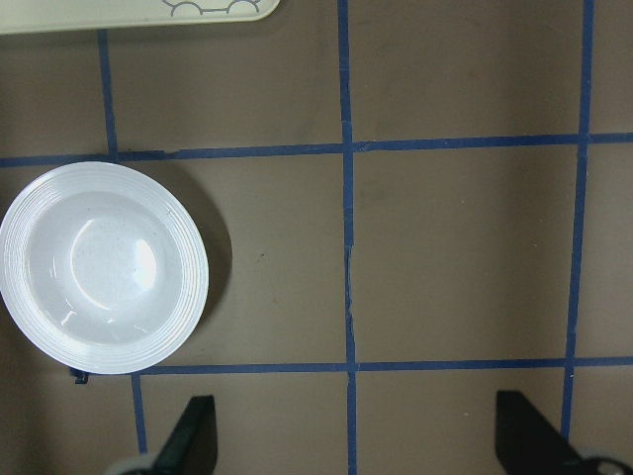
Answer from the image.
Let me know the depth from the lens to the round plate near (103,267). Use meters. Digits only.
0.492
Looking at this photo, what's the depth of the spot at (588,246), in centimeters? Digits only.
47.9
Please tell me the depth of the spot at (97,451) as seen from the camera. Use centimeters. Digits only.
53.5
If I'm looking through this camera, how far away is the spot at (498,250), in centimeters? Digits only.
48.3
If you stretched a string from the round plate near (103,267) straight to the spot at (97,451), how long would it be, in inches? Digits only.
8.9
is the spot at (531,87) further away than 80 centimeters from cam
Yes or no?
No.
